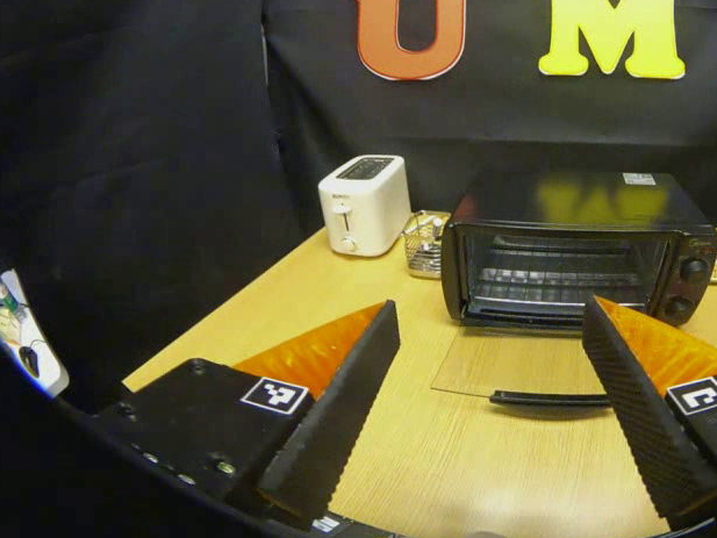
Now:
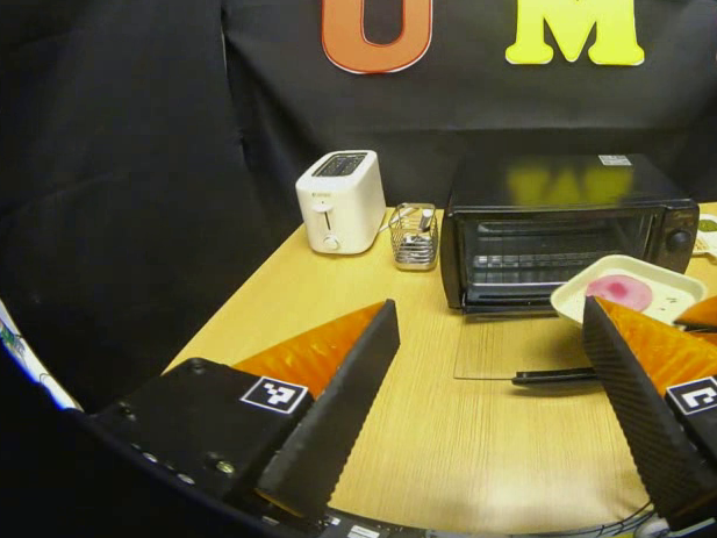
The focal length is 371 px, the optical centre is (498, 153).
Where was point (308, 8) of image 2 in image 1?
[345, 14]
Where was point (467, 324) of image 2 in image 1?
[467, 336]
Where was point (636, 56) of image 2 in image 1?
[676, 69]
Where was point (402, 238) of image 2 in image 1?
[419, 245]
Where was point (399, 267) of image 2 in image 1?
[411, 274]
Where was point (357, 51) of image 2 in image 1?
[391, 57]
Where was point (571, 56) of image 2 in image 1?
[607, 67]
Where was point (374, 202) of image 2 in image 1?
[397, 208]
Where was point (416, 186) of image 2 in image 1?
[443, 195]
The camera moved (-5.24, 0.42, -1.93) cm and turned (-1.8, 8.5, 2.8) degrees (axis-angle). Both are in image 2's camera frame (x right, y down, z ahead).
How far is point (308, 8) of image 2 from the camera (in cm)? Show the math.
In image 1: (345, 14)
Lens distortion: too large to triangulate
Depth ≈ 71.8 cm
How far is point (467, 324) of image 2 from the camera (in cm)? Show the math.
In image 1: (467, 336)
Lens distortion: too large to triangulate
Depth ≈ 44.3 cm
